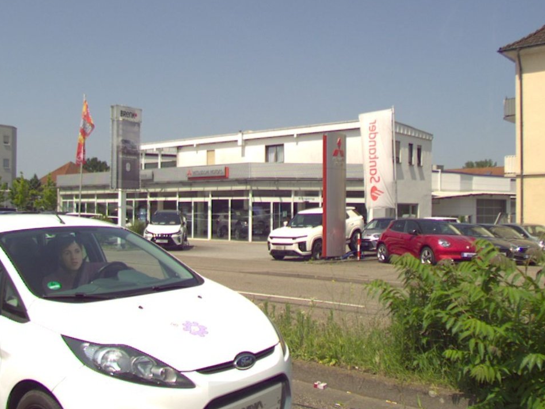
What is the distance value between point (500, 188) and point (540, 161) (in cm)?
2424

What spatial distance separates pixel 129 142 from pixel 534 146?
18969 millimetres

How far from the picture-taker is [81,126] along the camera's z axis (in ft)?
87.3

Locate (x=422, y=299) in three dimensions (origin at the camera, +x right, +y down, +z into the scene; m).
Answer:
(2.94, 1.82, 11.74)

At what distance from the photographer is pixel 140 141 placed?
2685cm

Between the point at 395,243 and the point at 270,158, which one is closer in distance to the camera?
the point at 395,243

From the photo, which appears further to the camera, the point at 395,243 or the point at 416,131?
the point at 416,131

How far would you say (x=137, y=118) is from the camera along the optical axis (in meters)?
26.7

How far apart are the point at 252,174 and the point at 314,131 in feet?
18.1

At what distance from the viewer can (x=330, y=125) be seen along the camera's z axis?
34291 mm

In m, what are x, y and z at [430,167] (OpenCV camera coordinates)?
(10.32, -2.41, 39.11)

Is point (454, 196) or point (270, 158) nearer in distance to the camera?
point (270, 158)

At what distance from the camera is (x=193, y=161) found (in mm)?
41806

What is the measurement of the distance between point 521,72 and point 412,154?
9656 mm

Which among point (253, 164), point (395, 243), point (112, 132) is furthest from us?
point (253, 164)

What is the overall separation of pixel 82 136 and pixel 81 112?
3.69ft

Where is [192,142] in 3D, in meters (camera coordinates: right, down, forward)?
(-5.86, -4.41, 41.44)

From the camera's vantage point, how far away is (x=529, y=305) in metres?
11.1

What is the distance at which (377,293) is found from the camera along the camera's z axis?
12.5m

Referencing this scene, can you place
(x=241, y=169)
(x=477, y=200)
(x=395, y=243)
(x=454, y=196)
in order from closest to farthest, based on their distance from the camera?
1. (x=395, y=243)
2. (x=241, y=169)
3. (x=454, y=196)
4. (x=477, y=200)

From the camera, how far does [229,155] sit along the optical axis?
3964 centimetres

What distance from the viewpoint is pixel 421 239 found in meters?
18.3

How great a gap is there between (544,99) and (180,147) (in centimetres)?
2419
